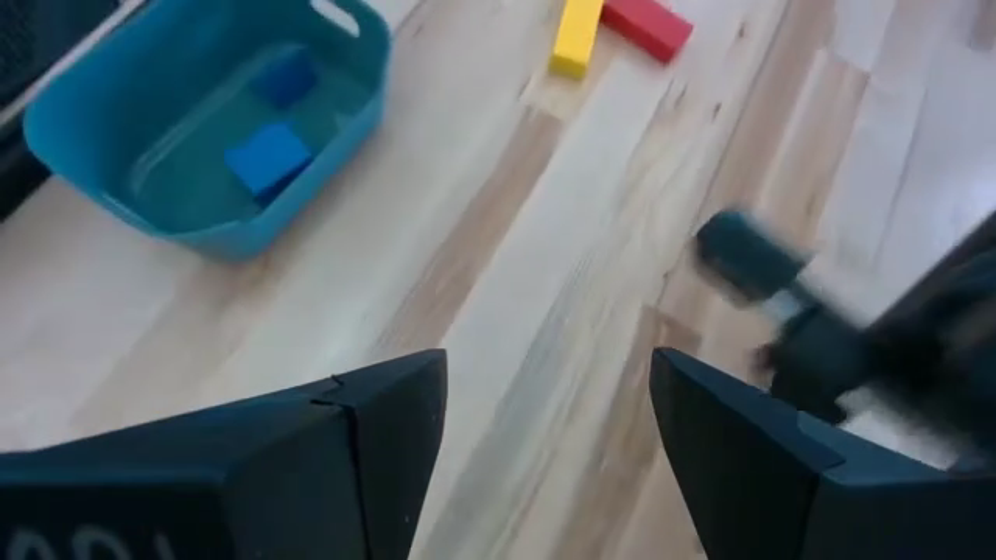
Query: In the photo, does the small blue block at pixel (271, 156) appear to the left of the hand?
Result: Yes
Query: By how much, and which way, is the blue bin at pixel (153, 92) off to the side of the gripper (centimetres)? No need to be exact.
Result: left 19
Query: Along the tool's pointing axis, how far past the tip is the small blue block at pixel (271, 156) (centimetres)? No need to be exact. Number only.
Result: 17
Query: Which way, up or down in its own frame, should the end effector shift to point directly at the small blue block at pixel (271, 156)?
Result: up
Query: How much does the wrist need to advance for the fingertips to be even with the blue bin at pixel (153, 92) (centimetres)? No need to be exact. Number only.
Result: 18
